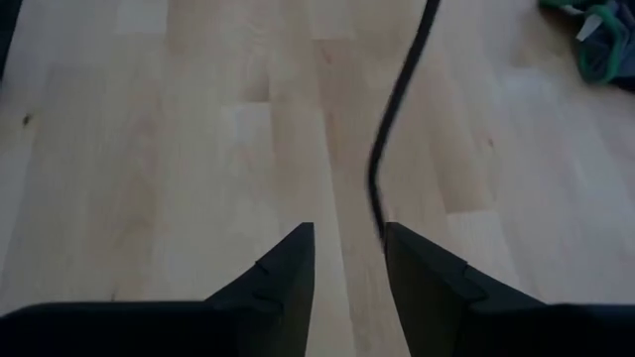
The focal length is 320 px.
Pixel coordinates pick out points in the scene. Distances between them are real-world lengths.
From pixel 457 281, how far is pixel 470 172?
0.23 m

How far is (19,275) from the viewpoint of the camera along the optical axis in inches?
7.99

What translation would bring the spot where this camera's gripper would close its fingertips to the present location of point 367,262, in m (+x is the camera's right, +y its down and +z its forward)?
(0.023, 0.040, 0.124)

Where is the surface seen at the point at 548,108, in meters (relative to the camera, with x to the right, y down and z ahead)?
(0.219, -0.070, 0.307)

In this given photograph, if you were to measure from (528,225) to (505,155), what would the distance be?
2.49 inches

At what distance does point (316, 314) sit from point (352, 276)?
3.6cm

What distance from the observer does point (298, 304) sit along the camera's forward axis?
0.232 ft

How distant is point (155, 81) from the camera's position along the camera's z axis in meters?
0.27

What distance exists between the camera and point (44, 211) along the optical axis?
218 mm

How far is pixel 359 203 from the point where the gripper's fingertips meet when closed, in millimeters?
140

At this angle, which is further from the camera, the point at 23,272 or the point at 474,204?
the point at 474,204

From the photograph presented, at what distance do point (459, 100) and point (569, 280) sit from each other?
0.17 meters

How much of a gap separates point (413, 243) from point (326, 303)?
0.492ft

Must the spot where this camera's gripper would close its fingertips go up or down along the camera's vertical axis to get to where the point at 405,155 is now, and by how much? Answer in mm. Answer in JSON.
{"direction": "up", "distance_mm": 40}

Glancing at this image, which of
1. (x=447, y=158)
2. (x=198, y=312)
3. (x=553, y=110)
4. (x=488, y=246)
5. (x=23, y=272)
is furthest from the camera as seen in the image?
(x=553, y=110)

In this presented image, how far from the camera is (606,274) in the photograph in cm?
25.3

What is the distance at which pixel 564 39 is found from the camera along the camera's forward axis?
1.133 feet

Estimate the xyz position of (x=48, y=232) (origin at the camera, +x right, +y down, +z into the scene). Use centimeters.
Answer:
(-18.3, 3.5, 21.4)

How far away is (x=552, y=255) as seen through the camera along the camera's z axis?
253 millimetres

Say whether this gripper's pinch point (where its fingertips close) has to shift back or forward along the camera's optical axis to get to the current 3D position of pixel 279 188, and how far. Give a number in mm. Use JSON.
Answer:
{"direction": "forward", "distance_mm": 136}

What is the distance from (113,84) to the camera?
260 mm

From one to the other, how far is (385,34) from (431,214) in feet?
0.60

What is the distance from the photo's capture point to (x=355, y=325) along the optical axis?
21.7cm

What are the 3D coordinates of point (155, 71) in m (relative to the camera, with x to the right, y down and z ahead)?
(-0.139, -0.091, 0.269)

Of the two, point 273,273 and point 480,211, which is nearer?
point 273,273

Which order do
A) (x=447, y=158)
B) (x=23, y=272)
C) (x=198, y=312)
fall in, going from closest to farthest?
(x=198, y=312), (x=23, y=272), (x=447, y=158)

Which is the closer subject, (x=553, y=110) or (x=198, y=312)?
(x=198, y=312)
